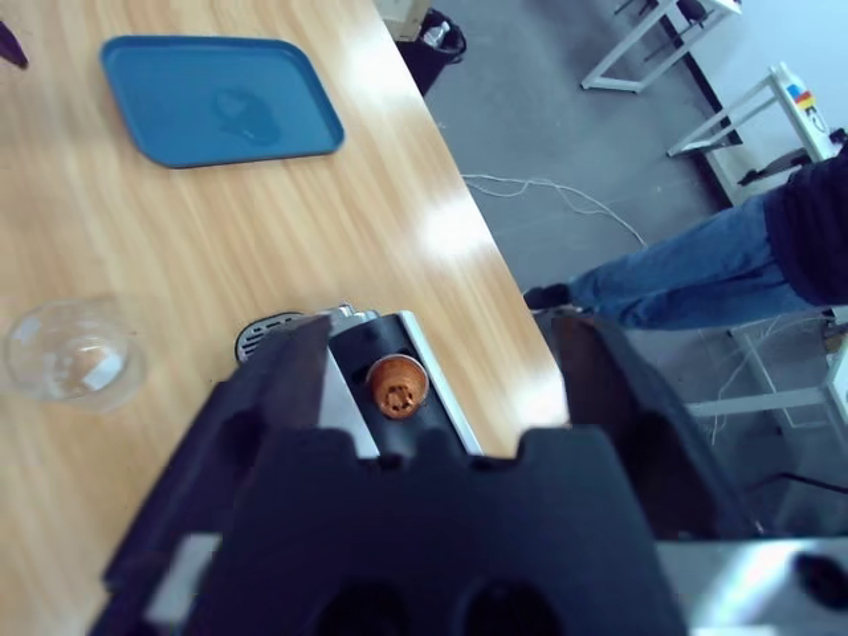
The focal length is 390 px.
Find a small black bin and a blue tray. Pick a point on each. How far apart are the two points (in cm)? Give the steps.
Small black bin: at (425, 60), depth: about 146.6 cm
Blue tray: at (202, 100), depth: about 43.9 cm
Gap in the image plane: about 80.2 cm
Depth gap = 146.6 - 43.9 = 102.7 cm
Distance = sqrt(gap in the image plane^2 + depth gap^2) = sqrt(80.2^2 + 102.7^2) = 130.3 cm
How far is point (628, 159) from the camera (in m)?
2.465
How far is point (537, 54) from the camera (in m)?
2.295
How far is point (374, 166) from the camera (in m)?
0.532
